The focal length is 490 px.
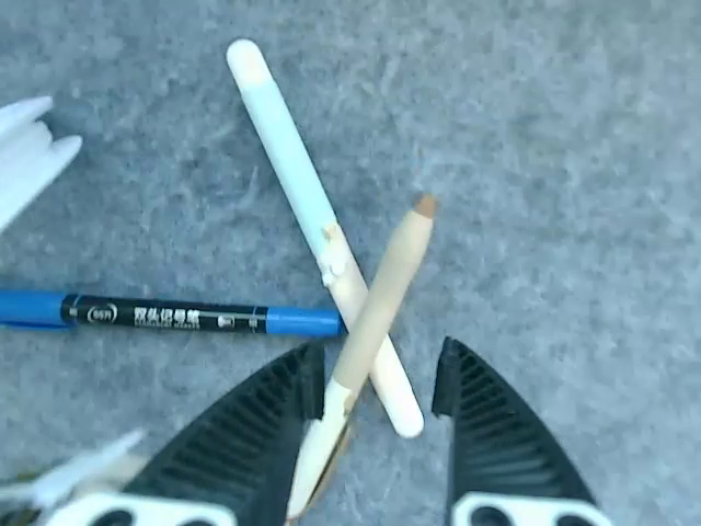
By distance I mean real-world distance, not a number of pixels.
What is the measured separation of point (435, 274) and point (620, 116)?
0.076m

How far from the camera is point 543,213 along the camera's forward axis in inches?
6.42

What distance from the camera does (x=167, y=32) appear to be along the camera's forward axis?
17.0 cm

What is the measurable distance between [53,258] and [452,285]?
15.3 centimetres

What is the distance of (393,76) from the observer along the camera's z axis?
16.2 cm

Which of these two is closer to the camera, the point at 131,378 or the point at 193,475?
the point at 193,475

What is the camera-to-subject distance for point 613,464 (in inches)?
6.87

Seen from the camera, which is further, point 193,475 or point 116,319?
point 116,319

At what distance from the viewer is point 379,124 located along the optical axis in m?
0.165

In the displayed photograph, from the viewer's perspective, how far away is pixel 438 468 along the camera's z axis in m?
0.184

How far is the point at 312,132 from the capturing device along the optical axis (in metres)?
0.169

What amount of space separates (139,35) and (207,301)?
96 millimetres

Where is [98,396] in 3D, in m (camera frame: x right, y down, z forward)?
(-0.107, 0.053, 0.199)

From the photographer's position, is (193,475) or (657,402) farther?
(657,402)

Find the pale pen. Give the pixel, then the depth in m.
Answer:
[287, 159], 0.160 m

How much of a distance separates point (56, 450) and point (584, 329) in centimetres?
21.5

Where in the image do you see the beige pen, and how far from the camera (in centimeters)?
(386, 275), 15.9 centimeters

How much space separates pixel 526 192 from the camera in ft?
0.534

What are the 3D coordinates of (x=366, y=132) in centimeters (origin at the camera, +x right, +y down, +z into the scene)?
(0.1, -4.4, 16.6)
